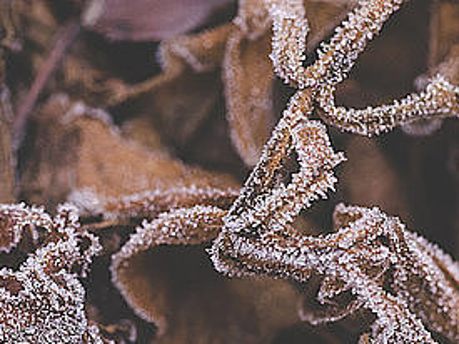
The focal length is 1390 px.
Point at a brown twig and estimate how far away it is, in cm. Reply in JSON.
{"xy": [44, 77], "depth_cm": 27.3}
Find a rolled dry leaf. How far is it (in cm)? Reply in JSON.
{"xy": [99, 159], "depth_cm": 25.8}
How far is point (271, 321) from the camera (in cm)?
24.6
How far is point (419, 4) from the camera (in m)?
0.25
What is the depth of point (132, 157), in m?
0.26
